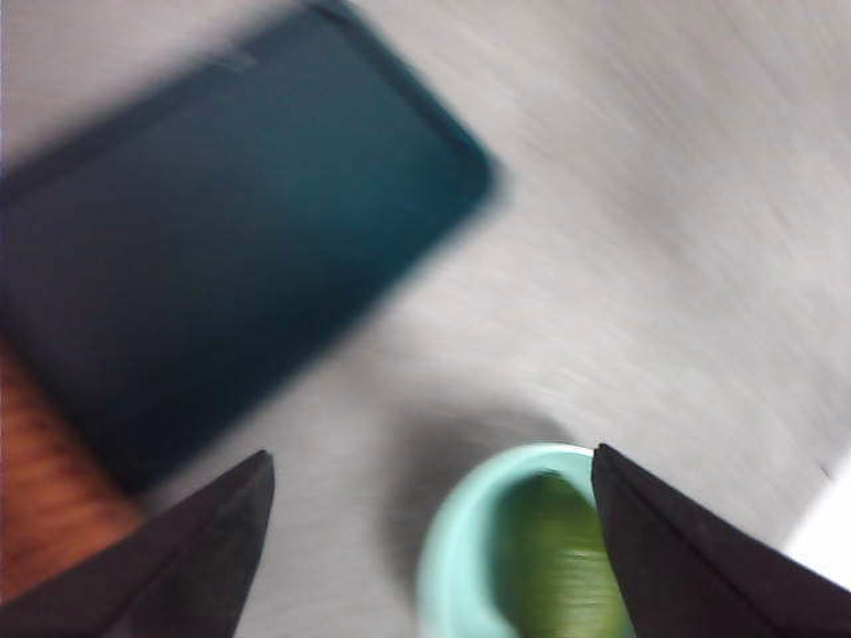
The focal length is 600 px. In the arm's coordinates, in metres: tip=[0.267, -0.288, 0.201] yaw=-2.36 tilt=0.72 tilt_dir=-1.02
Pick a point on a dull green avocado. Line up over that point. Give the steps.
Dull green avocado: at (553, 578)
Where the gripper would land: (367, 506)
Gap right in the image: about 0.074 m
Gap up in the image: about -0.030 m
Image right, in the arm's axes = (cos(yaw), sin(yaw)) = (cos(-2.36), sin(-2.36)) = (-0.710, -0.704)
Image up, in the arm's axes = (-sin(yaw), cos(yaw)) = (0.704, -0.710)
Move = gap right * image right + gap up * image up = 0.074 * (-0.710, -0.704) + (-0.030) * (0.704, -0.710) = (-0.074, -0.031) m
New position = tip + move = (0.267, -0.288) + (-0.074, -0.031) = (0.193, -0.319) m
Length of the move = sqrt((-0.074)^2 + (-0.031)^2) = 0.080 m
Lined up already (within 0.02 m)? 0.080 >= 0.02, so no
